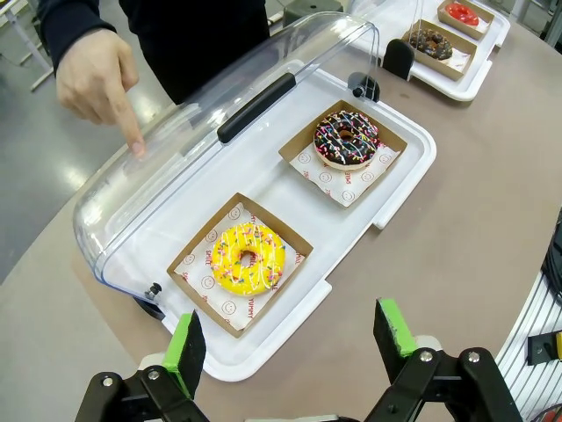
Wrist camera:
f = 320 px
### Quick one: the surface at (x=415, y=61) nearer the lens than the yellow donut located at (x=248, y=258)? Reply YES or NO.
NO.

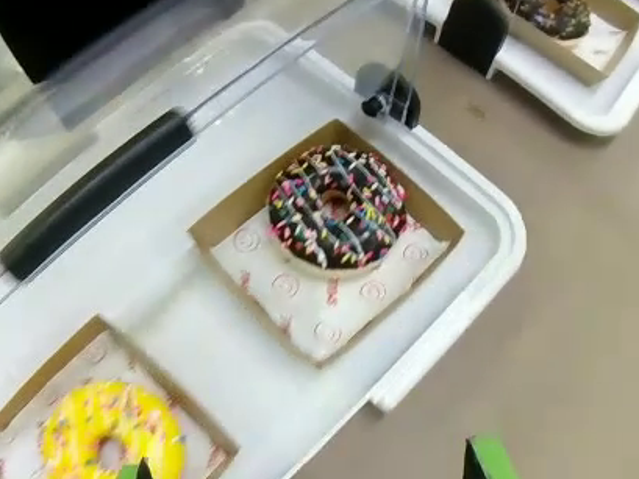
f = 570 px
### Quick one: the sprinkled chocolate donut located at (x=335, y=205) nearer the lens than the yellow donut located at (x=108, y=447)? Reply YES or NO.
NO.

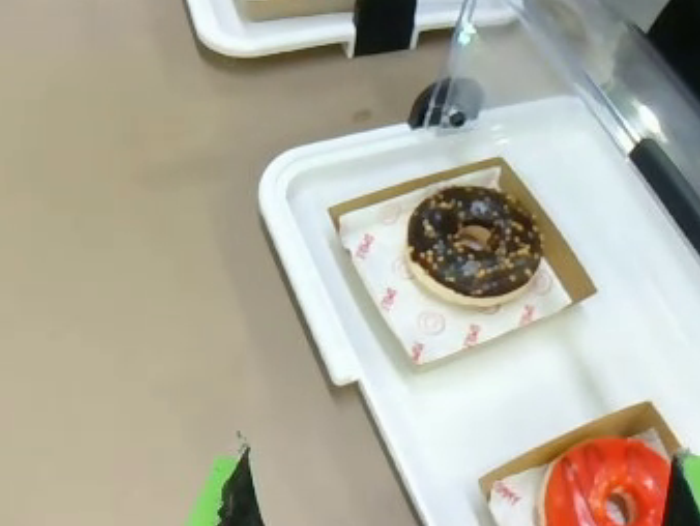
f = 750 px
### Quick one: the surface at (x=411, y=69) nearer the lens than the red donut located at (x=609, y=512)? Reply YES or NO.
NO.

